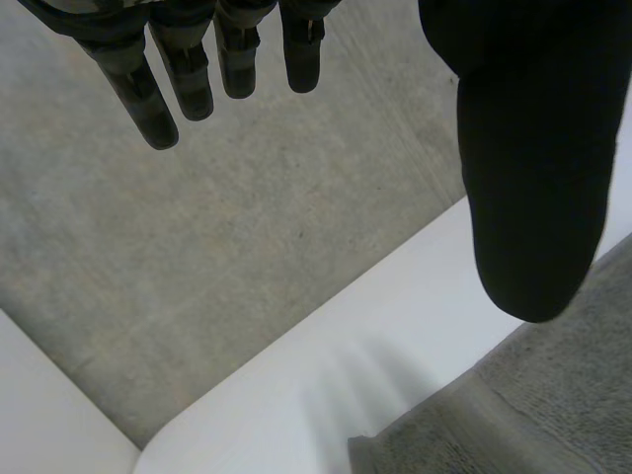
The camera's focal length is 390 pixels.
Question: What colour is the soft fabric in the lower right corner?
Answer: The fabric is grey.

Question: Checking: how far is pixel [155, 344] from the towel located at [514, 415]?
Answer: 457 mm

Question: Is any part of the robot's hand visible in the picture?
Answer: Yes, its fingers are.

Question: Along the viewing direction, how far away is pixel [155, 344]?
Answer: 533 mm

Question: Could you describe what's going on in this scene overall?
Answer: A robotic hand with dark fingers reaches in from the top of the view, above a smooth white surface with a rounded corner. A piece of soft, towel-like cloth lies on that surface at the lower right. Beyond the edge is a plain, slightly mottled concrete-looking floor.

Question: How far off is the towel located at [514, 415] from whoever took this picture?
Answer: 235 mm

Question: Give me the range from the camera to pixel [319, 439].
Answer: 314 mm

